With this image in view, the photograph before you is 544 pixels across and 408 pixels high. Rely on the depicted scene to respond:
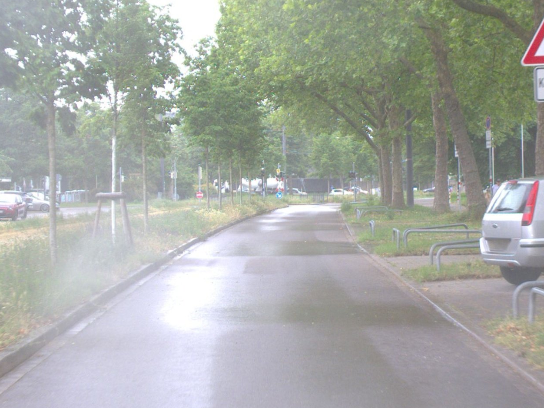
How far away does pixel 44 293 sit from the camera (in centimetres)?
1608

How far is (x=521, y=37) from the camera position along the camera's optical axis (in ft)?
45.7

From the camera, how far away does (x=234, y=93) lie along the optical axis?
58.0 meters

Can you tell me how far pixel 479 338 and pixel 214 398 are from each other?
5049 millimetres

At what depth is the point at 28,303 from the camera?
49.7 ft

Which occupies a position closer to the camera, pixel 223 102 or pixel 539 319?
pixel 539 319

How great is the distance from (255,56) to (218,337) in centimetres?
5329

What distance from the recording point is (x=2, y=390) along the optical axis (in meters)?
11.1

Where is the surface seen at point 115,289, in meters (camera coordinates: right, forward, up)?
(-2.06, 19.65, -1.12)

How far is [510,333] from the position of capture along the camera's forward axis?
579 inches

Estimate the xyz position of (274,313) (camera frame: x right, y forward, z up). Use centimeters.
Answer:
(3, 1778, -130)

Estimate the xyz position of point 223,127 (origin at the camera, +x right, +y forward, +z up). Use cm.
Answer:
(-183, 5660, 287)

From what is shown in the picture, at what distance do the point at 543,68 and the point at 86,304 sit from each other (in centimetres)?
610

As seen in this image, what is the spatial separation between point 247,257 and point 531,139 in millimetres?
16919

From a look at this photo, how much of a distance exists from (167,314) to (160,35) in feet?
44.4

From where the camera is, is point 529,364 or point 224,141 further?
point 224,141

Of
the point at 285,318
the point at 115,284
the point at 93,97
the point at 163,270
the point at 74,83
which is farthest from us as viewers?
the point at 163,270

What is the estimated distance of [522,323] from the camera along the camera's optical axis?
1486 centimetres

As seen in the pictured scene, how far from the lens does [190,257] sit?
3033 cm

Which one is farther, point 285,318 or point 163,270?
point 163,270

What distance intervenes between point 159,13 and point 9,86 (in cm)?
2088

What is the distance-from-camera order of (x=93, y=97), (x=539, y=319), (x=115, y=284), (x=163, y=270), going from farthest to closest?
(x=163, y=270)
(x=93, y=97)
(x=115, y=284)
(x=539, y=319)

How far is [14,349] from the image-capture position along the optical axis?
1278cm
